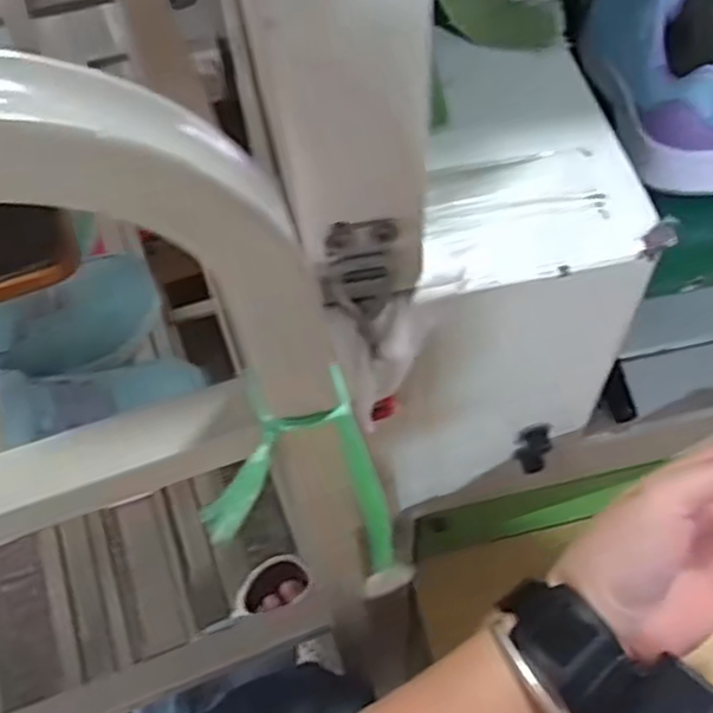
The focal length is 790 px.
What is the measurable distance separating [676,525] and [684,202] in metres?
0.152

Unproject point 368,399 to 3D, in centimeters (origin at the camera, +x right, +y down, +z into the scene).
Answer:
(0.6, 1.7, 30.0)

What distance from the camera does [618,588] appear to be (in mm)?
339

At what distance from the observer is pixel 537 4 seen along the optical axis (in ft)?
1.222

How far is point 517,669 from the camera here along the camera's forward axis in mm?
331

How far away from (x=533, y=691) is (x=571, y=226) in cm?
19.4

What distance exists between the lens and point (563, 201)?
310 millimetres

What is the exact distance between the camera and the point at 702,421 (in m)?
0.457

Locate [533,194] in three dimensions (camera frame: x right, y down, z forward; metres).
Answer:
(0.072, -0.064, 0.314)

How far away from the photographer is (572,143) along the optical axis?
0.328 metres

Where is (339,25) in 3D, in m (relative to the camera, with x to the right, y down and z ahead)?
(-0.003, -0.078, 0.190)

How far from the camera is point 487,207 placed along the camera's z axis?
31.2cm

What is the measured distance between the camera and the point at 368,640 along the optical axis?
482mm

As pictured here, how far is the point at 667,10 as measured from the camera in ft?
1.158
